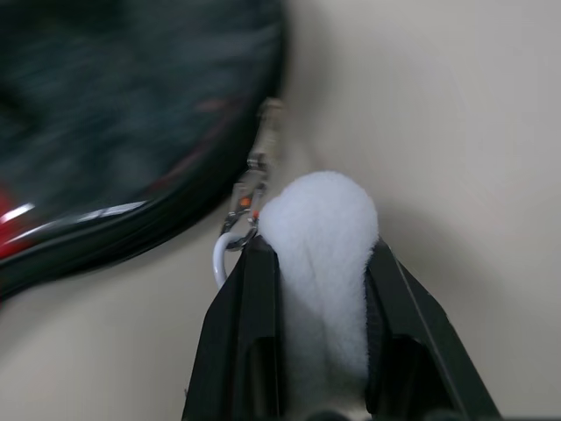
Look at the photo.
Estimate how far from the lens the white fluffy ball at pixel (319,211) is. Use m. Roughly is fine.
About 0.07 m
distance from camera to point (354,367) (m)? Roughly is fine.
About 0.07 m
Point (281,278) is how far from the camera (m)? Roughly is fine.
About 0.07 m
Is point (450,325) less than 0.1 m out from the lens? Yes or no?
Yes
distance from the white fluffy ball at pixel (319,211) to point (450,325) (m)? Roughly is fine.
About 0.03 m
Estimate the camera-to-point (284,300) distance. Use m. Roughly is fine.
About 0.07 m
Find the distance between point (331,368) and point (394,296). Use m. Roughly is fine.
About 0.02 m
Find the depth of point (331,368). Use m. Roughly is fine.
About 0.07 m
